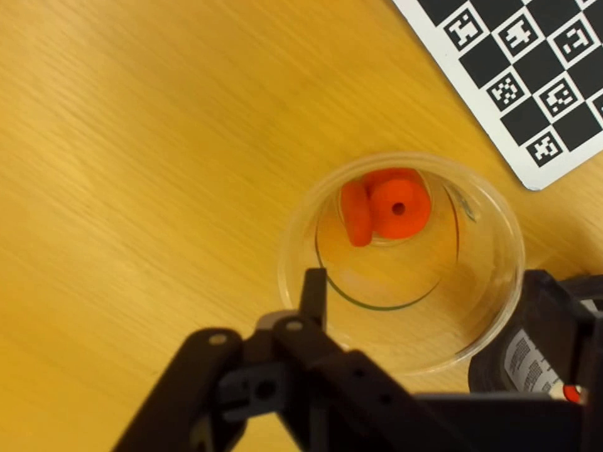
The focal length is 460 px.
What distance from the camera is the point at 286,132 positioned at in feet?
0.889

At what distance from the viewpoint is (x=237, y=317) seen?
0.317 m

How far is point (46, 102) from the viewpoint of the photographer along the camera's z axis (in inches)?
11.08

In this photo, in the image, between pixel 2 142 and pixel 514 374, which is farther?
pixel 2 142

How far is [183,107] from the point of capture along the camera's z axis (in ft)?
0.897

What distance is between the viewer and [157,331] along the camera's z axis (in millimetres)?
327

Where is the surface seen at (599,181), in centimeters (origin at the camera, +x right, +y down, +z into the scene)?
(17.7, -2.6, 25.9)

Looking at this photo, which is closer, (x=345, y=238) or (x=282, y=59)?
(x=282, y=59)

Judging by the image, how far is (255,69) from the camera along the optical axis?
262 mm

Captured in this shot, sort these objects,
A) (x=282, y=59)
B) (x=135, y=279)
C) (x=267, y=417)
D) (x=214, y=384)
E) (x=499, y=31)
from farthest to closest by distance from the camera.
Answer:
(x=267, y=417) > (x=135, y=279) > (x=282, y=59) > (x=499, y=31) > (x=214, y=384)

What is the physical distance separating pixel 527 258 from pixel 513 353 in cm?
6.0

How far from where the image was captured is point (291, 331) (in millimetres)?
117

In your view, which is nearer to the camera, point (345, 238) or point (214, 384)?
point (214, 384)

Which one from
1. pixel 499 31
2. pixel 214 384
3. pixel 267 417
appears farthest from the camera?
pixel 267 417

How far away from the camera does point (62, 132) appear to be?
0.941 ft

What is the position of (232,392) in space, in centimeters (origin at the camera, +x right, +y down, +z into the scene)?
(-1.6, 3.9, 11.0)

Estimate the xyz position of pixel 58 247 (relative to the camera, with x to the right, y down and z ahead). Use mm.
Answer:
(-156, 14, 313)

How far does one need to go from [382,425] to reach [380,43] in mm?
219

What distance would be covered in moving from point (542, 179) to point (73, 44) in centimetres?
27.5

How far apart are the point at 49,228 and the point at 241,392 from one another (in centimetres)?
24.7

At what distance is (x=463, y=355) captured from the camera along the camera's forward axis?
7.33 inches

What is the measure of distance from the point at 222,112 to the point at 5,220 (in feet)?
0.522
